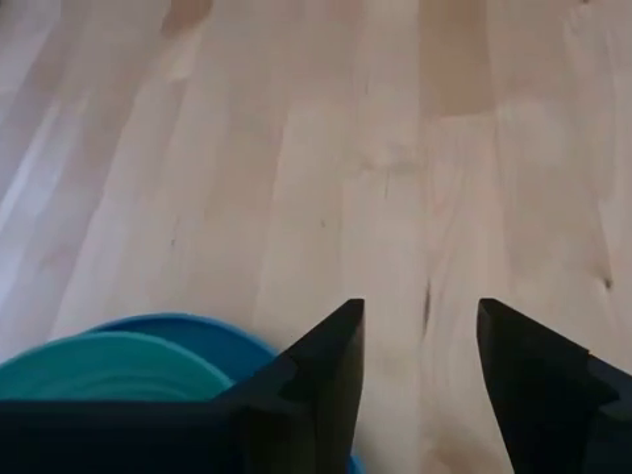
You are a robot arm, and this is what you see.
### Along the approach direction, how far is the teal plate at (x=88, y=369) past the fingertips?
About 7.9 cm.

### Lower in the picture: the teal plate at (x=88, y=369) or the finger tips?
The teal plate at (x=88, y=369).

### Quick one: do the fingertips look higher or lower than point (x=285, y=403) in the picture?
Higher.

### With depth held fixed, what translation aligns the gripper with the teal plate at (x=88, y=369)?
15.5 cm to the left, 7.6 cm down.

